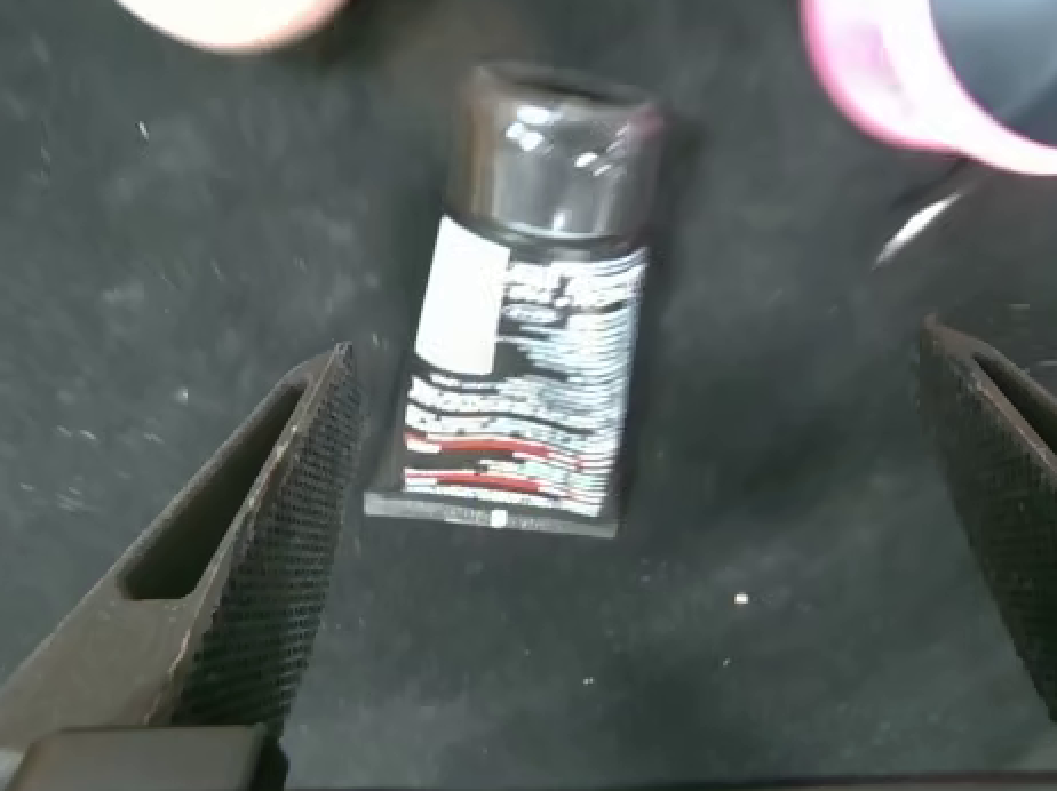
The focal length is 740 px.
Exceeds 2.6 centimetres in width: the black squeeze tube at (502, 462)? yes
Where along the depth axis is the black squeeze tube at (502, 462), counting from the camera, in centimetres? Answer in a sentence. In camera coordinates, the black squeeze tube at (502, 462) has a depth of 20.8 centimetres.
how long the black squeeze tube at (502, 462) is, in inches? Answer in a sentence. The span of the black squeeze tube at (502, 462) along its longest direction is 5.1 inches.
